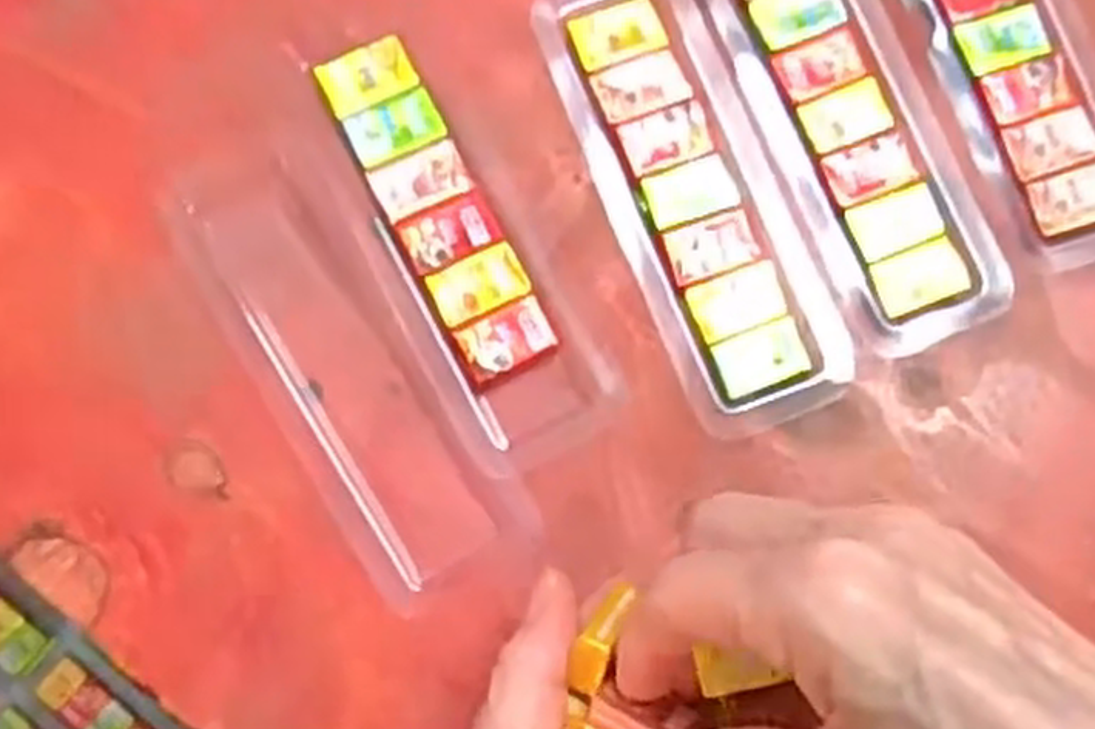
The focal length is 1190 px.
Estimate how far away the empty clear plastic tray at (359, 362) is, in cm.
32.2
